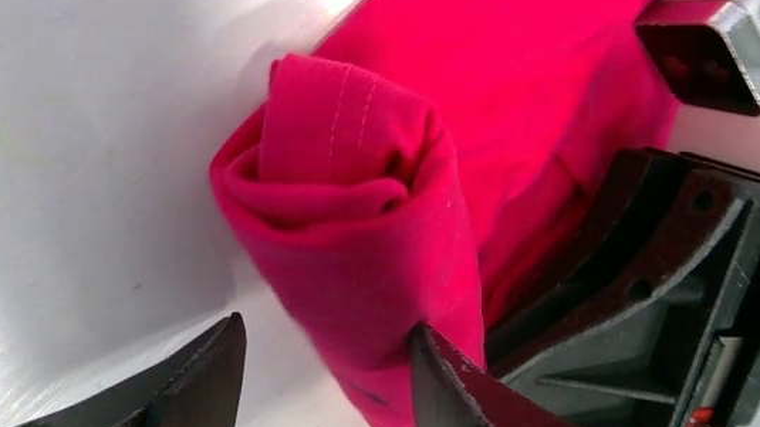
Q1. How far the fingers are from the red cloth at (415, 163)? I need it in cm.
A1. 5.0 centimetres

